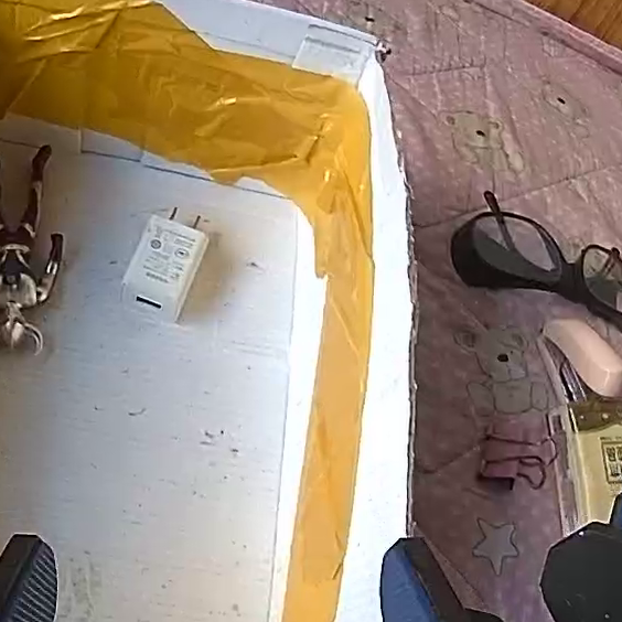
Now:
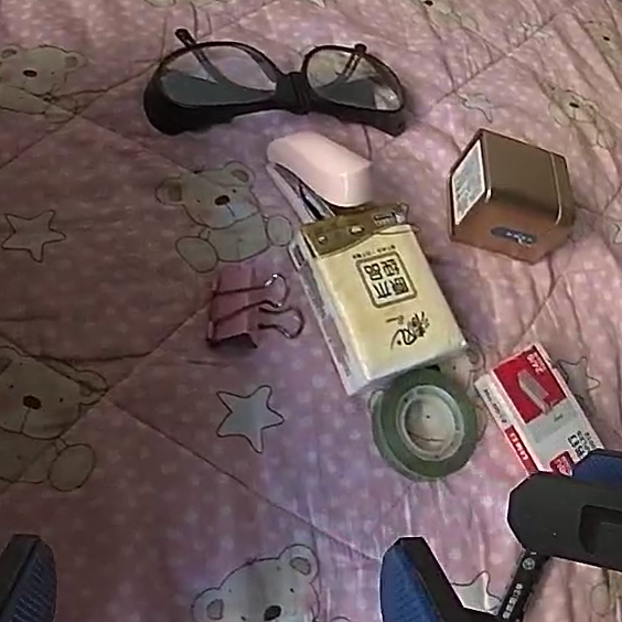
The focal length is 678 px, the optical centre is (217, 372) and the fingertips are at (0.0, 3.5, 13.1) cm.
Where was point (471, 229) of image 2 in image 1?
out of view
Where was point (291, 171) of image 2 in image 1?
[561, 350]
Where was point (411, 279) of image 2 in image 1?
out of view
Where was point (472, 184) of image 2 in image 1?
out of view
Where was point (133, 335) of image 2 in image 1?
[424, 453]
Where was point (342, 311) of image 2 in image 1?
[583, 480]
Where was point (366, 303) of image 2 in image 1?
[602, 478]
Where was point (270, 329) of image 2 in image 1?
[523, 477]
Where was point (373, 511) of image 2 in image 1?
out of view
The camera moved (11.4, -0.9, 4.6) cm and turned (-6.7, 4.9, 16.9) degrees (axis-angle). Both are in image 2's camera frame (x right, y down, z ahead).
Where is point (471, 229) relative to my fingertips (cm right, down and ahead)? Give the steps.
Match in image 1: out of view, so can't triangulate
Estimated depth ≈ 32.4 cm
Right of the camera ≈ 13.0 cm
Down from the camera ≈ -7.3 cm
From the fingertips = (right, down, depth) − fingertips = (13.0, -7.3, 32.4) − (0.0, 3.5, 13.1) = (13.0, -10.8, 19.3) cm
Between the fingers? no
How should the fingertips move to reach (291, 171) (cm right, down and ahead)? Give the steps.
Match in image 1: (561, 350)
Lens distortion: too large to triangulate
Estimated depth ≈ 31.8 cm
Right of the camera ≈ 3.6 cm
Down from the camera ≈ -9.7 cm
From the fingertips = (right, down, depth) − fingertips = (3.6, -9.7, 31.8) − (0.0, 3.5, 13.1) = (3.6, -13.2, 18.7) cm
Between the fingers? no
